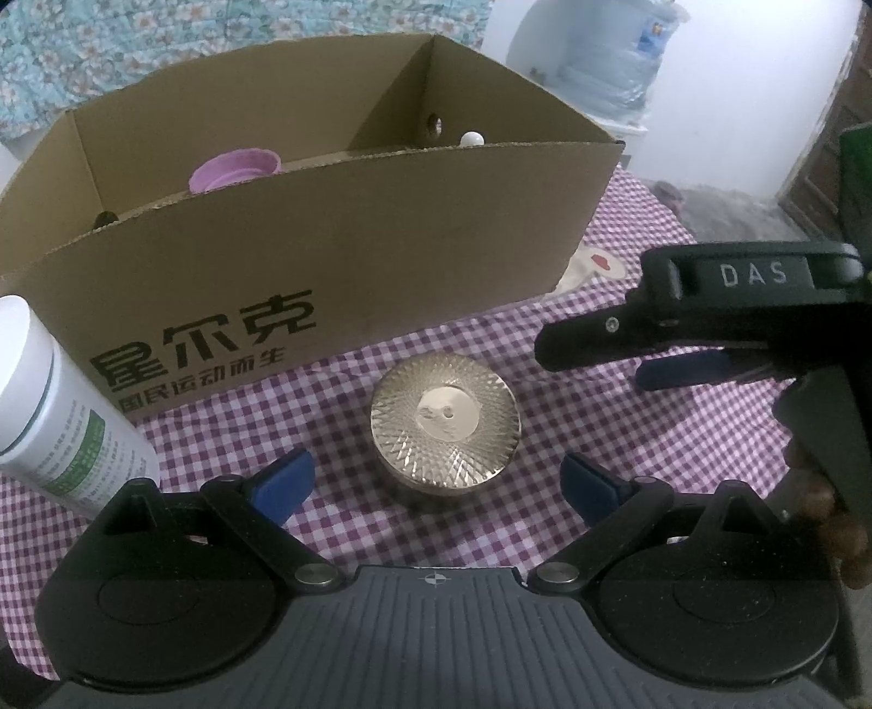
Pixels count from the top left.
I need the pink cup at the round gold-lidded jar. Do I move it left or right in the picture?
right
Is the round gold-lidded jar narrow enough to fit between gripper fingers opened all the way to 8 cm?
yes
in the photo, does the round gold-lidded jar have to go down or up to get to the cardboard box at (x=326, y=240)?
up
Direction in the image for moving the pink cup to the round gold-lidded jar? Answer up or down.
down
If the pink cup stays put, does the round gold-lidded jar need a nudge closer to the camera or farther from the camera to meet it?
farther
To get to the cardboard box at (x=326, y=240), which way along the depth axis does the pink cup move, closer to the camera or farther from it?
closer
